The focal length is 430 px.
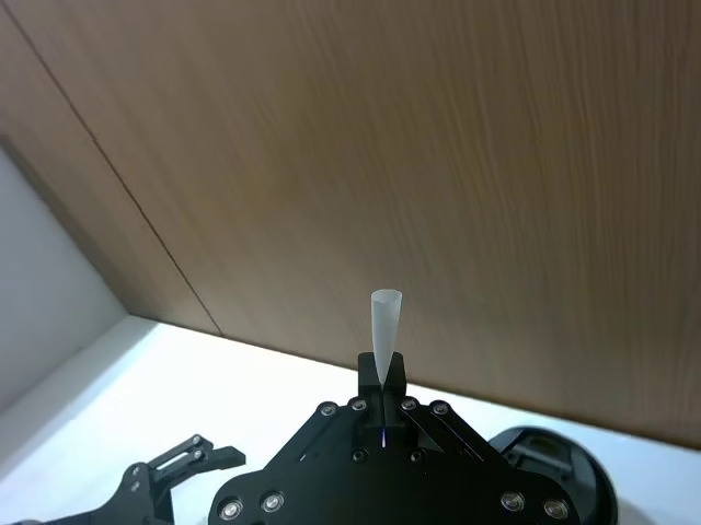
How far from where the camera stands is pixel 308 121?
13.83 inches

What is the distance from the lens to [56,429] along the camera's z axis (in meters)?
0.694

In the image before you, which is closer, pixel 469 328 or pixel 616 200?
pixel 616 200

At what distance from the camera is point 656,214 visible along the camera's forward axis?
9.98 inches

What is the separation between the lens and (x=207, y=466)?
0.286m

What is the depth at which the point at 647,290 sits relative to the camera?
285 millimetres

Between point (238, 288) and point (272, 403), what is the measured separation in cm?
16.2

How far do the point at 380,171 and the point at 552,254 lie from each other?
14.3 centimetres

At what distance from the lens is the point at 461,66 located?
0.261 metres

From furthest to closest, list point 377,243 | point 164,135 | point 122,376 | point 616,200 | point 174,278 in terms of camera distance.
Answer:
point 122,376
point 174,278
point 164,135
point 377,243
point 616,200

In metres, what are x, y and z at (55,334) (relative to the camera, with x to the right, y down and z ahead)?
(-0.595, 0.143, 0.854)

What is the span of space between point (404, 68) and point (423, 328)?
0.827 feet

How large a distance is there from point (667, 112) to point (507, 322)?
7.86 inches

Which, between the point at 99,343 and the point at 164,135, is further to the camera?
the point at 99,343

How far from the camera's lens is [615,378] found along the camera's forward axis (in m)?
0.345

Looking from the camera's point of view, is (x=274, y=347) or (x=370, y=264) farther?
(x=274, y=347)

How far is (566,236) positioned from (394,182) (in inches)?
5.19

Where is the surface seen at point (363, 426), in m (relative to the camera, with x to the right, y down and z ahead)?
(0.004, 0.055, 0.145)

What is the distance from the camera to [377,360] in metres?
0.159

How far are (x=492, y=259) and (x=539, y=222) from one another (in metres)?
0.052

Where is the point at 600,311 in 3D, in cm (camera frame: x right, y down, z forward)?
(18.3, 3.6, 31.4)

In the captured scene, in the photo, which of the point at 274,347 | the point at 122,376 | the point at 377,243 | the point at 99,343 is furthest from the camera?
the point at 99,343

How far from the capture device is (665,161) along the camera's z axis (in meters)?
0.234
